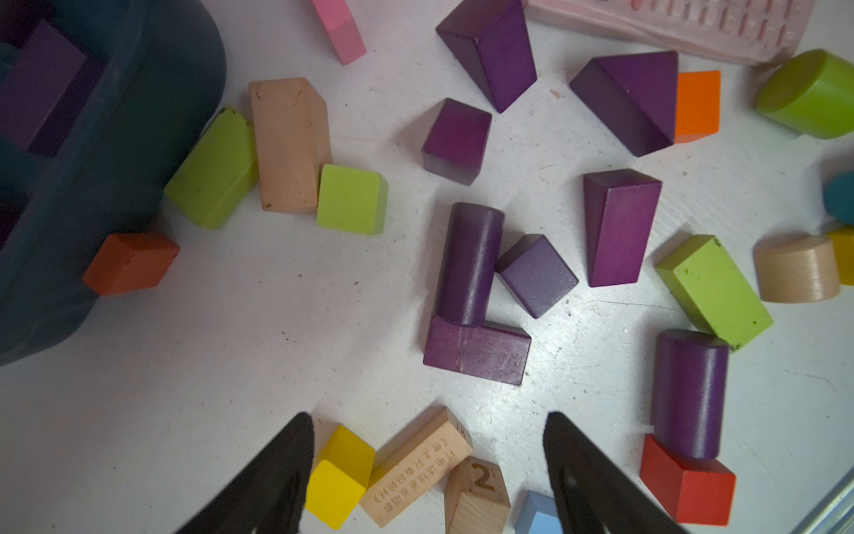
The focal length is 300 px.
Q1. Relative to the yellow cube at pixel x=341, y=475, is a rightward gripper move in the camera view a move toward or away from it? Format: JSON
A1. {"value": "away from"}

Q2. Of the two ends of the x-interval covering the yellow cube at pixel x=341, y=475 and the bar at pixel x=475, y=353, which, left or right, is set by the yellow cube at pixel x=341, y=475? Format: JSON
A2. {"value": "left"}

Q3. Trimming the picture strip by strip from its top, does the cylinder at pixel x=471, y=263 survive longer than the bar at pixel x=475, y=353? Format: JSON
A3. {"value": "no"}

